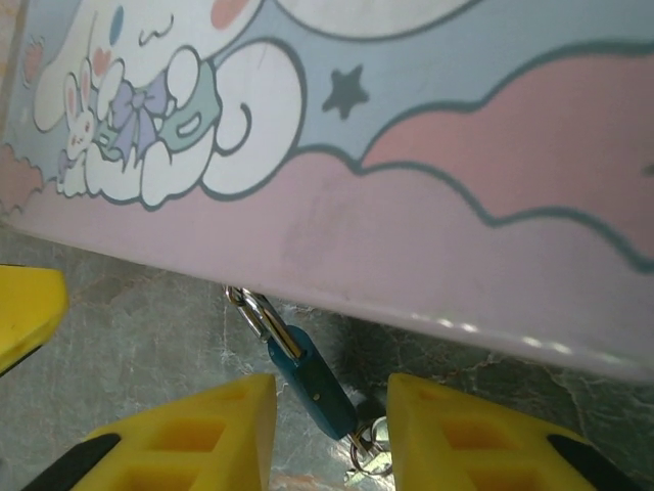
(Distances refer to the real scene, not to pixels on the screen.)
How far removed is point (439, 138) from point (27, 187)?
0.364 ft

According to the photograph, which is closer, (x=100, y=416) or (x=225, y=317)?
(x=225, y=317)

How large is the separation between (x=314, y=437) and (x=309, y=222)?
108 mm

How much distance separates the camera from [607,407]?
8.4 cm

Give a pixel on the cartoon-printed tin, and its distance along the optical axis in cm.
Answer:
(409,205), 3.4 cm

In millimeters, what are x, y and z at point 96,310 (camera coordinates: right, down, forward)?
(-138, 40, 233)

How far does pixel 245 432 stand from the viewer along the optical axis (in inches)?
2.60

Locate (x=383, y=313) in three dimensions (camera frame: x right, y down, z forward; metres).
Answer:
(0.005, 0.006, 0.035)

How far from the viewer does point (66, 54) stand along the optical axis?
96 millimetres

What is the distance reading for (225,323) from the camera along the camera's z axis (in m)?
0.162

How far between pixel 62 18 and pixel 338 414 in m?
0.122

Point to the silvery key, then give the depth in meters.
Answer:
(370, 455), 0.115 meters

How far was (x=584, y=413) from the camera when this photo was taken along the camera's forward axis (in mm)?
86

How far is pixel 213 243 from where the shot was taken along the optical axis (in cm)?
5.1

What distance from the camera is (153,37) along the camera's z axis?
0.069 m

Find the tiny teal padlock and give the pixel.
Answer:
(312, 384)

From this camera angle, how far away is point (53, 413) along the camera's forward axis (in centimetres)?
24.9

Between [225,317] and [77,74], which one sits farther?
[225,317]

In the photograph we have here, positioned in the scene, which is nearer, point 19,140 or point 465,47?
point 465,47
